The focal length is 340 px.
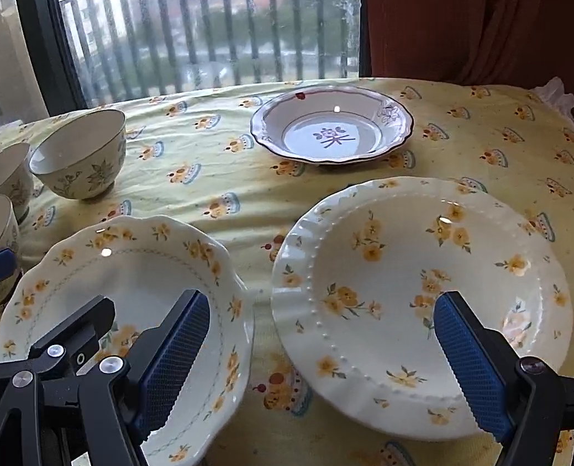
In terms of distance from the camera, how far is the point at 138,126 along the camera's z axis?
0.44m

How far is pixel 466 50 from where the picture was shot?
1.298 feet

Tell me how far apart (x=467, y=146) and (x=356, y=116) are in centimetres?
13.5

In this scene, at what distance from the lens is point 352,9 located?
1.750 feet

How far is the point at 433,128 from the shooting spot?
36.2 cm

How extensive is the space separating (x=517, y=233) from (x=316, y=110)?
275mm

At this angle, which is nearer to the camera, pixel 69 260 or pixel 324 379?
pixel 324 379

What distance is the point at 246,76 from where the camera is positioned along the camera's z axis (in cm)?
65.4

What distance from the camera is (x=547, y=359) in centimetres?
14.1

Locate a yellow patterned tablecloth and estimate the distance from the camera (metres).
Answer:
[258,181], 0.326 metres

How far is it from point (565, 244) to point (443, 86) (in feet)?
0.99

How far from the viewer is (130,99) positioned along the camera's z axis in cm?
70.3

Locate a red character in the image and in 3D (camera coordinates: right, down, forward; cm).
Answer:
(332, 128), at (5.1, -11.8, 37.1)

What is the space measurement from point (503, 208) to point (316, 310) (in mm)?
165

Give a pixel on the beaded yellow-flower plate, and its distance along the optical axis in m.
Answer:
(412, 286), 0.223 m

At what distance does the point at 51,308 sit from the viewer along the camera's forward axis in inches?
8.86

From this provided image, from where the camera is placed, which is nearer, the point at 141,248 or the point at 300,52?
the point at 141,248

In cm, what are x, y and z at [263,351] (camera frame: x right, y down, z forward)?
(-1.6, 7.5, 20.7)

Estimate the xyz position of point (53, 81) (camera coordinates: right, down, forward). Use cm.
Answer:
(-55.8, -33.1, 60.0)

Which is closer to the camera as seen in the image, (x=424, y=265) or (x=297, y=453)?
(x=297, y=453)
